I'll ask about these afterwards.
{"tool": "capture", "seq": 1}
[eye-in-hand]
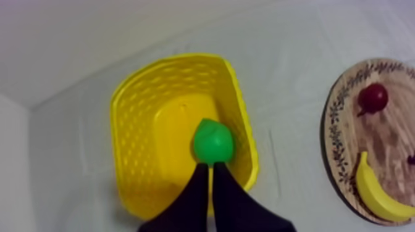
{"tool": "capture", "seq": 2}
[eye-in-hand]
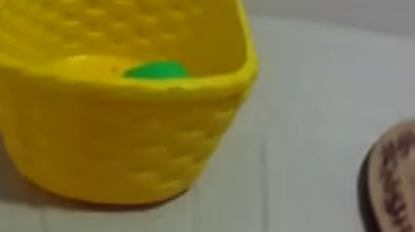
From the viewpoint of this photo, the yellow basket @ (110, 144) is 14.1 inches away.
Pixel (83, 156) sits 14.3 inches from the camera.
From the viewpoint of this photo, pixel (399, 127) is 21.7 inches away.
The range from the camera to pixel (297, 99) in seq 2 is 23.2 inches.
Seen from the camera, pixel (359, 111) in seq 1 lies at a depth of 15.0 inches.
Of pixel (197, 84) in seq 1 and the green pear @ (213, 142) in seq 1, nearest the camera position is the green pear @ (213, 142) in seq 1.
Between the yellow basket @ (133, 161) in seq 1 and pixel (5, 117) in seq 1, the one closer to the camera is the yellow basket @ (133, 161) in seq 1.
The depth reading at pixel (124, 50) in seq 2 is 22.1 inches.
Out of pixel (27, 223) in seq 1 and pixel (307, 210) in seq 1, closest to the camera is pixel (307, 210) in seq 1.
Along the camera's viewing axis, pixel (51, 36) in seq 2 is 20.8 inches out.
